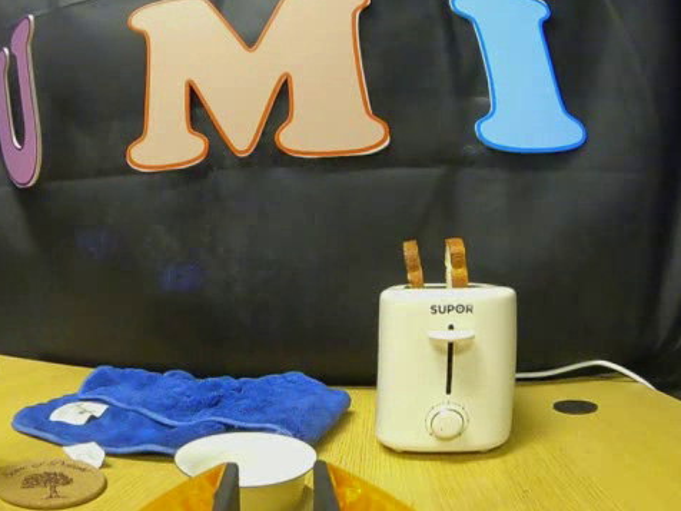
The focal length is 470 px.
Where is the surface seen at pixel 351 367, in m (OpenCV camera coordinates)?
(0.018, 0.185, 0.648)

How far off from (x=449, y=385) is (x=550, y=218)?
343 mm

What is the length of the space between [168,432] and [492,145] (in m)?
0.565

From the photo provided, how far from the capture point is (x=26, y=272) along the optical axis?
0.656 meters

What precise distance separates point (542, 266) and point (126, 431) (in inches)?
22.38

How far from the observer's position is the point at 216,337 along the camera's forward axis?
65.5 centimetres

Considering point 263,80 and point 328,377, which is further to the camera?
point 328,377

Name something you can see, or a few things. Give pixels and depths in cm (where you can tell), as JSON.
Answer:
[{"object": "coaster", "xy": [50, 483], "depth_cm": 26.8}, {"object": "open cup", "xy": [245, 465]}]

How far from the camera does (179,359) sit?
666mm

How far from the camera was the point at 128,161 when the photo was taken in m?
0.617

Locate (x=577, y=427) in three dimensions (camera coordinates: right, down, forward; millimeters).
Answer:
(268, 208, 421)

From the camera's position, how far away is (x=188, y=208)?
626 mm

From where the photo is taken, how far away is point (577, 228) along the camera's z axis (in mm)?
579

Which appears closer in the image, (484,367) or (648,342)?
(484,367)

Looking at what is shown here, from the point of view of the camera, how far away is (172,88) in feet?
1.959

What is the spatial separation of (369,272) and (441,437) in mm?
303

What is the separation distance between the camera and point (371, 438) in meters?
0.445
